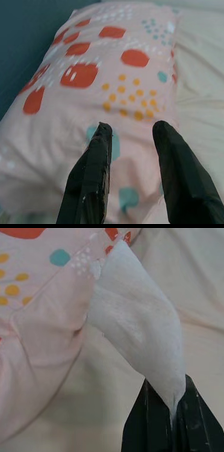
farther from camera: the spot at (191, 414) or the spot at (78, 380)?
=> the spot at (78, 380)
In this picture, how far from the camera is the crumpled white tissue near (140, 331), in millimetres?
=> 78 millimetres
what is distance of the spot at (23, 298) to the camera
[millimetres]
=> 301 millimetres
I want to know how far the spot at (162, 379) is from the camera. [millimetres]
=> 75 millimetres
